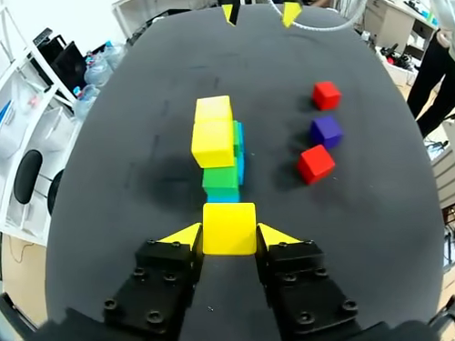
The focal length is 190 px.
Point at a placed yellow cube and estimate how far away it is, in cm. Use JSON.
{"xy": [211, 108], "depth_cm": 17.1}
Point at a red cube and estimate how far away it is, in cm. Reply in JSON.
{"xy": [316, 165], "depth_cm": 19.4}
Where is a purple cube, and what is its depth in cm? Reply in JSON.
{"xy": [326, 131], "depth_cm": 21.1}
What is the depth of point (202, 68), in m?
0.349
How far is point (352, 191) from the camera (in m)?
0.200
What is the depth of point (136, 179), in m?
0.247
